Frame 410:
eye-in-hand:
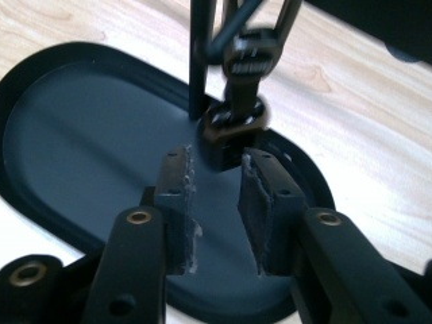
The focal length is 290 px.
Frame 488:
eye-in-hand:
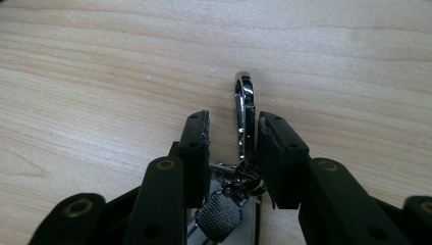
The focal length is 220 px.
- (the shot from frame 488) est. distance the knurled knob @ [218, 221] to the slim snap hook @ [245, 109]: 0.043 m.
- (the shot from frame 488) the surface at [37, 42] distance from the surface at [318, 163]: 0.143 m.
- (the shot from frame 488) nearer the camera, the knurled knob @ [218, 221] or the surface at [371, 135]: The knurled knob @ [218, 221].
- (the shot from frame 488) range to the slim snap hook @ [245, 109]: 0.090 m.
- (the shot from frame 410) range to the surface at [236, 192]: 0.256 m.
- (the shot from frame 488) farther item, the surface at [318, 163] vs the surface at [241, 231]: The surface at [241, 231].
